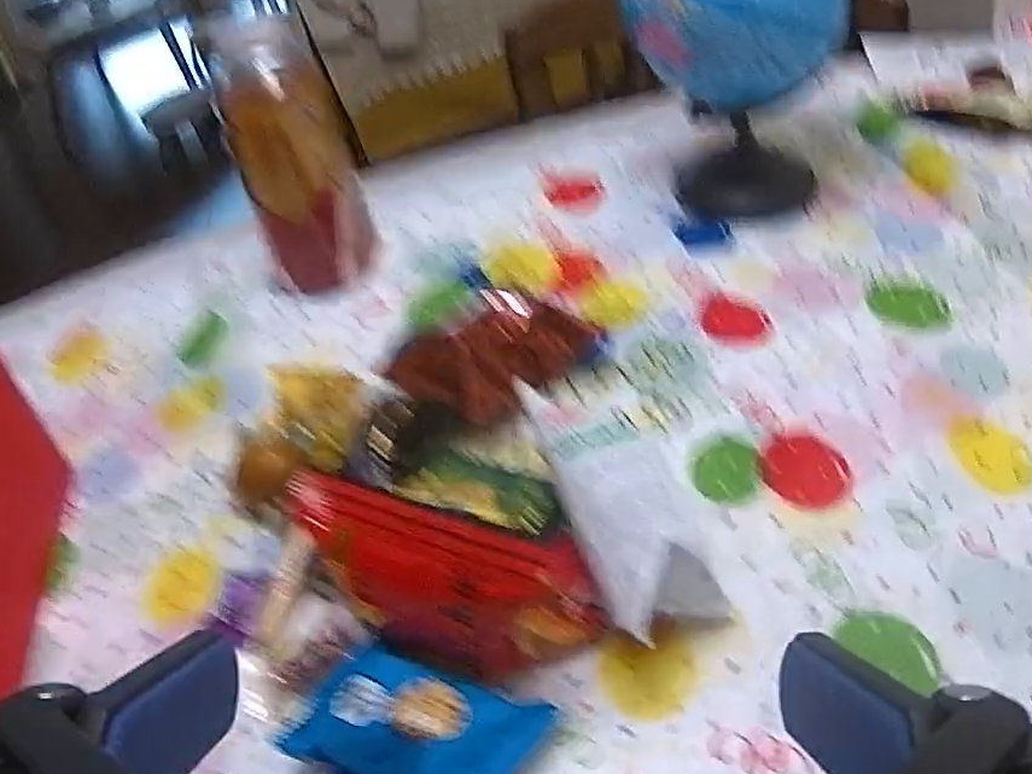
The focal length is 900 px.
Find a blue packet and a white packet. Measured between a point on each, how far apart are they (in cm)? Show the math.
Blue packet: at (427, 739), depth ≈ 30.1 cm
White packet: at (636, 527), depth ≈ 32.5 cm
Gap across the image ≈ 10.4 cm
Depth gap = 32.5 - 30.1 = 2.4 cm
Distance = √(gap across the image² + depth gap²) = √(10.4² + 2.4²) = 10.7 cm
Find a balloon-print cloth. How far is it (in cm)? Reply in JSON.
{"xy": [985, 423], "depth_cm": 39.3}
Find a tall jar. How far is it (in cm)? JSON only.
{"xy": [280, 112], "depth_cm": 49.4}
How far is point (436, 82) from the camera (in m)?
2.001
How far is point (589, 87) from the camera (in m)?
0.979
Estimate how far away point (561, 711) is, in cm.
33.6
